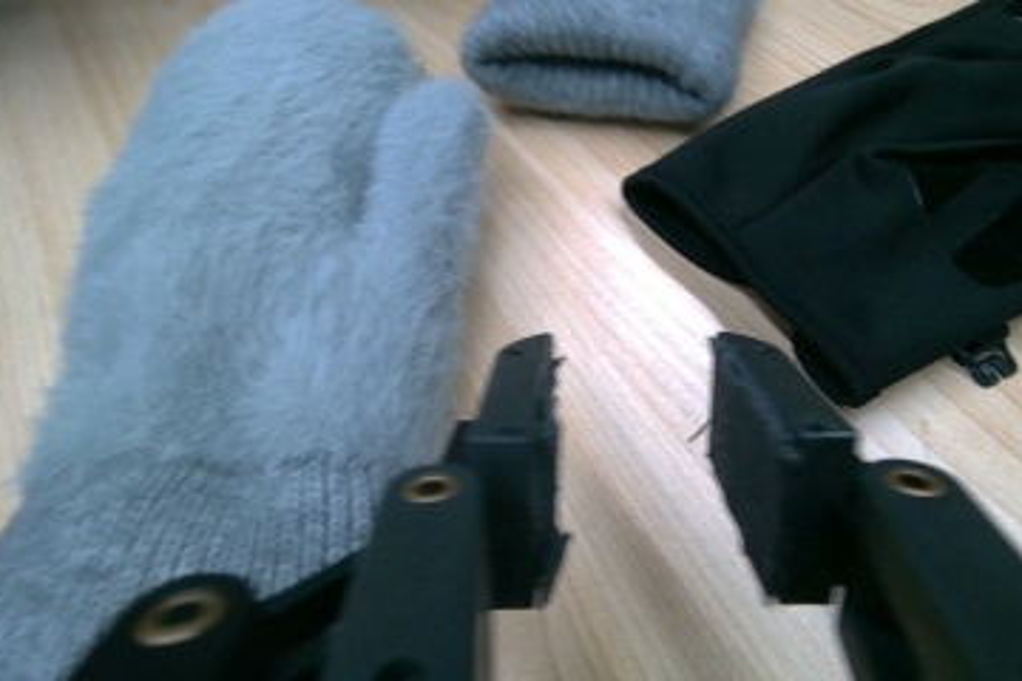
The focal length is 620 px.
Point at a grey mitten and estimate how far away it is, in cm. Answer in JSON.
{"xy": [583, 58], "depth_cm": 19.4}
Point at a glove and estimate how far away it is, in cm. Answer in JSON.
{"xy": [946, 180], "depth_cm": 16.4}
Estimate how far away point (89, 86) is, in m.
0.225
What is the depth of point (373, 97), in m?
0.150
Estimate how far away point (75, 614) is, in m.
0.077
